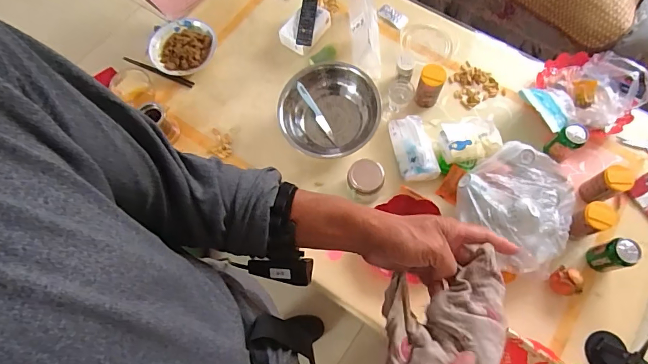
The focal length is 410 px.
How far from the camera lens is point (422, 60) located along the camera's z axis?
1195 millimetres

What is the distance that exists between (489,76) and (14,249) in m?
1.19

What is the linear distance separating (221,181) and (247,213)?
43 millimetres

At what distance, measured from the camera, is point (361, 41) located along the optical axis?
3.751ft

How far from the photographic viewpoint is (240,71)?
122.1 cm

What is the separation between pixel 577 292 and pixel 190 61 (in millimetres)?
1167

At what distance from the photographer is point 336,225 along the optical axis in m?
0.43

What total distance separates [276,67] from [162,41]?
0.34 meters

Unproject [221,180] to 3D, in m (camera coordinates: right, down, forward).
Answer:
(-0.105, -0.002, 0.423)

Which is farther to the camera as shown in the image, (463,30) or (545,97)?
(463,30)

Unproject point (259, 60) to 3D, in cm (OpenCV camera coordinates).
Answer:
(-19.4, -36.9, 123.6)

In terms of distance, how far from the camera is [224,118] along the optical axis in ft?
3.92

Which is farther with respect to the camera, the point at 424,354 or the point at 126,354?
the point at 424,354

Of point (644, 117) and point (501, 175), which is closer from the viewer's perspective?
point (501, 175)

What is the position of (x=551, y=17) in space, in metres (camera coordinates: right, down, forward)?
(0.783, -0.568, 1.367)

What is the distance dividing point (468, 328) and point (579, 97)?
992mm

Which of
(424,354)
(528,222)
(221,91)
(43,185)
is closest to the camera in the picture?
(43,185)

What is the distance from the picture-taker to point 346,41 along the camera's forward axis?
1.18 metres

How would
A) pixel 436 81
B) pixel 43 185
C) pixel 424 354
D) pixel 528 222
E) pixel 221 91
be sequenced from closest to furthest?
1. pixel 43 185
2. pixel 424 354
3. pixel 528 222
4. pixel 436 81
5. pixel 221 91

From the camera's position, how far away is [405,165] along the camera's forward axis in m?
1.03

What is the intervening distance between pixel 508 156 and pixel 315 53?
2.002ft

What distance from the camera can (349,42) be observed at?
117.5cm

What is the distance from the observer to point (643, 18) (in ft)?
4.23
